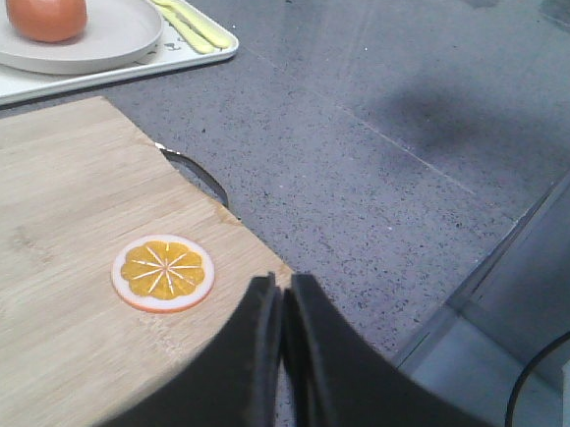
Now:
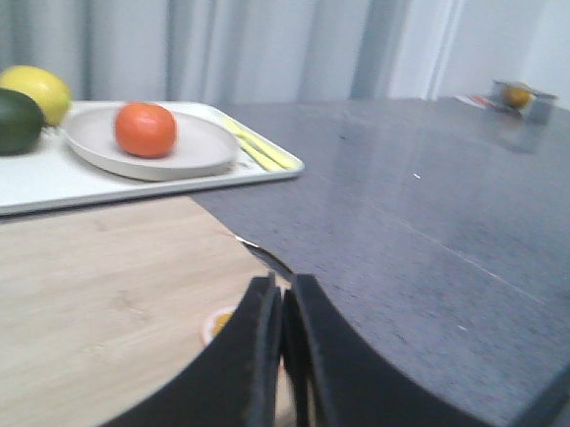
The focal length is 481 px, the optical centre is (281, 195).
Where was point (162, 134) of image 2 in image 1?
[68, 15]
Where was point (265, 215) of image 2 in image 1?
[193, 111]
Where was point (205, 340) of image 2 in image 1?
[115, 280]
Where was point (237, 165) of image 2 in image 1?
[162, 45]
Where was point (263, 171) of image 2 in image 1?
[194, 53]
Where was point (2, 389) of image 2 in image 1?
out of view
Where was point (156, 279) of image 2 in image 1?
[62, 206]
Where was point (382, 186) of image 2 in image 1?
[326, 63]
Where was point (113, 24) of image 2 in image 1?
out of view
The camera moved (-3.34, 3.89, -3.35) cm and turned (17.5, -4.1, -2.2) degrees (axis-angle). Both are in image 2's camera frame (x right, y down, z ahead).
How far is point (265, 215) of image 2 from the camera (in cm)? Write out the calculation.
Same point in image 1: (193, 111)
Lens distortion: small
With the camera's turn undone = (193, 111) rotated by (-17.5, 4.1, 2.2) degrees = (229, 257)
Shift in y = 257 − 215 = 42 px
Pixels from centre = 257 − 195 = 62 px
Depth = (focal length × move down − pixels from centre × move ahead) / shift = (481 × 3.89 − 62 × (-3.35)) / 42 = (1871.09 − (-207.7)) / 42 = 2078.79 / 42 = 49.5 cm
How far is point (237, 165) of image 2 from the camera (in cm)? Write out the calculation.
Same point in image 1: (162, 45)
Lens distortion: small
With the camera's turn undone = (162, 45) rotated by (-17.5, 4.1, 2.2) degrees = (206, 194)
Shift in x = 206 − 237 = -31 px
Pixels from centre = 206 − 281 = -75 px
Depth = (focal length × move right − pixels from centre × move ahead) / shift = (481 × (-3.34) − (-75) × (-3.35)) / (-31) = (-1606.54 − 251.25) / (-31) = -1857.79 / (-31) = 59.9 cm
